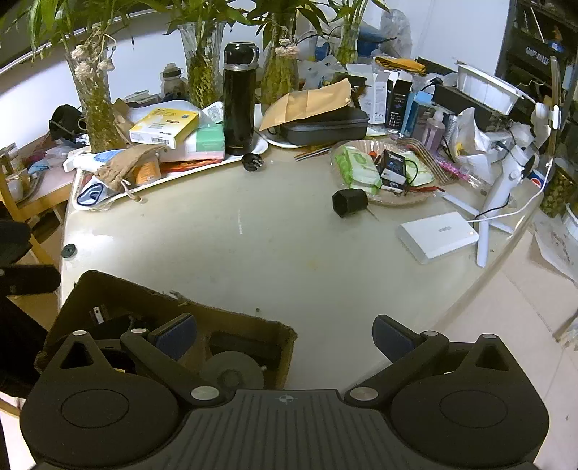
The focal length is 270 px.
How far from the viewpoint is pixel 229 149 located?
0.537 meters

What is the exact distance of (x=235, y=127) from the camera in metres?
0.503

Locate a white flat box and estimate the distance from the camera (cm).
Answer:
(439, 235), 39.8 cm

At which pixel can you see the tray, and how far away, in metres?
[202,168], 0.480 metres

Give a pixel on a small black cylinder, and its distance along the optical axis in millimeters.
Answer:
(349, 203), 414 millimeters

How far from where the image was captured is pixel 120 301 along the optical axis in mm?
272

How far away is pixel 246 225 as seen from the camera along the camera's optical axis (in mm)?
415

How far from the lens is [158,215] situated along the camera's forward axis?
418 millimetres

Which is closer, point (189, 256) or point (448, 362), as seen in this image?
point (448, 362)

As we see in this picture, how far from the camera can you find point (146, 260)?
14.03 inches

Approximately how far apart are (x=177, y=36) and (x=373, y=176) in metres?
0.950

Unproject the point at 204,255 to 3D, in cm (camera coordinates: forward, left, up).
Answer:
(37.0, 11.6, -0.5)

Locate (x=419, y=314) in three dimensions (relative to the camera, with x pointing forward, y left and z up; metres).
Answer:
(0.328, -0.180, -0.085)

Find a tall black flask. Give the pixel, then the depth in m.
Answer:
(238,101), 0.463 m

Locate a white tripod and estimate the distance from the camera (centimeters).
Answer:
(506, 188), 36.5 centimeters

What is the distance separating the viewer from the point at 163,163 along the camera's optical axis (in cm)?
49.9

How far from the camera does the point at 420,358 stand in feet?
0.226

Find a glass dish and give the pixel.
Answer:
(397, 197)

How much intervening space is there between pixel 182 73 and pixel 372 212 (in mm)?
860

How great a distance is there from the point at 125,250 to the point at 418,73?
1.002 meters

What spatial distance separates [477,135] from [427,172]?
0.188 m

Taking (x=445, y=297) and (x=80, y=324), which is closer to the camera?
(x=80, y=324)

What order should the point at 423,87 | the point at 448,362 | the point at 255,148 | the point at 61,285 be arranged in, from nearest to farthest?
the point at 448,362 < the point at 61,285 < the point at 255,148 < the point at 423,87
